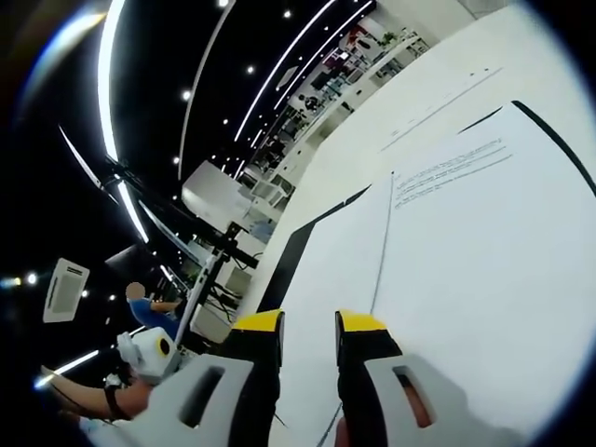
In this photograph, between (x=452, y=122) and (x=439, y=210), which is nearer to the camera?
(x=439, y=210)

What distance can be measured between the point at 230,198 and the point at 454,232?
14.918ft

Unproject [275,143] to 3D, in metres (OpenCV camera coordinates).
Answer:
(-0.778, -2.158, 4.691)

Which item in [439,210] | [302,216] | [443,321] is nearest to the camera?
[443,321]

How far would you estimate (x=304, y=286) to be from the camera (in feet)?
0.86

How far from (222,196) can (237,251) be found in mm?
4004

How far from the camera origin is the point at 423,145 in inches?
8.28

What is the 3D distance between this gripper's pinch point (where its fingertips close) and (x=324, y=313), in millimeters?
71

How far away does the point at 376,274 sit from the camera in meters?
0.16

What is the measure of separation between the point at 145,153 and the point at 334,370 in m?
3.84

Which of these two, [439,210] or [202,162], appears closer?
[439,210]

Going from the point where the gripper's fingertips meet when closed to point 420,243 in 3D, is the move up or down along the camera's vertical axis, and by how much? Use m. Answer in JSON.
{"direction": "up", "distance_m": 0.050}

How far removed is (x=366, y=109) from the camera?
61.8 centimetres

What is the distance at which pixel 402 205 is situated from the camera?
178 mm

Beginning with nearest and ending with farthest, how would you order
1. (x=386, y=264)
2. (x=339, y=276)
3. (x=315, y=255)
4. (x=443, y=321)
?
(x=443, y=321) → (x=386, y=264) → (x=339, y=276) → (x=315, y=255)

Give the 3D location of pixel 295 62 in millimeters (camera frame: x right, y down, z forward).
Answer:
(-294, -4901, 4317)

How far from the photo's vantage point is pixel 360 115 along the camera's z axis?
0.62 meters

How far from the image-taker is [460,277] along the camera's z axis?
0.294 ft

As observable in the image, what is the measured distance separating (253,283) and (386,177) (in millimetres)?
422

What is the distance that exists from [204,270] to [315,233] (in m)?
0.28

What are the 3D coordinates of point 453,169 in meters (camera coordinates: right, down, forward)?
(0.135, -0.054, 0.137)

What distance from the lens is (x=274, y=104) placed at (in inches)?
192.52

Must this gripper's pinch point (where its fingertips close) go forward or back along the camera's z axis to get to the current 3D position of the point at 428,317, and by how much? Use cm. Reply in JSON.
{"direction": "back", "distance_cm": 3.1}

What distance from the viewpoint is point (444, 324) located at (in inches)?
3.22

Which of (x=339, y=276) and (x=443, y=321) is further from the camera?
(x=339, y=276)

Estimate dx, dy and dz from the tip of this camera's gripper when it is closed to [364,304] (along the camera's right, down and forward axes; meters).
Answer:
(0.045, 0.002, 0.025)

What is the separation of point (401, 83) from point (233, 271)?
1.93 metres
